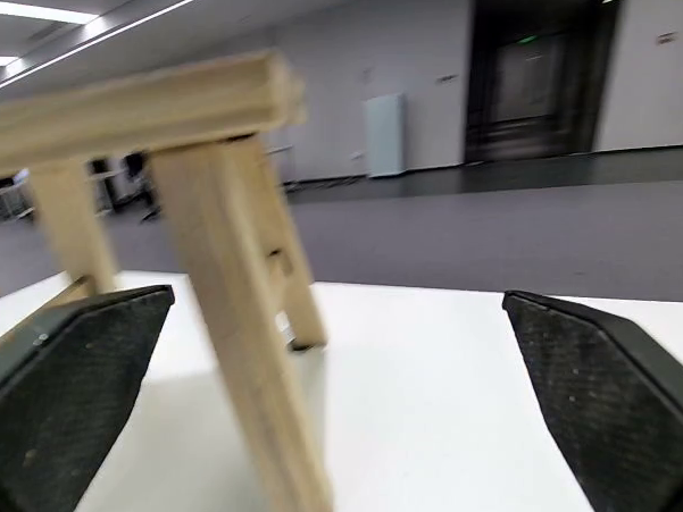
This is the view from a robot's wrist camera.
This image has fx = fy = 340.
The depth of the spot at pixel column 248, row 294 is 152 mm.
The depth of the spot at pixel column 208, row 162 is 137 mm.
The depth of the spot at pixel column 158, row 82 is 117 mm.
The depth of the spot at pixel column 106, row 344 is 71 mm.
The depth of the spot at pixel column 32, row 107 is 124 mm.
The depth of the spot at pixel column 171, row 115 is 120 mm.
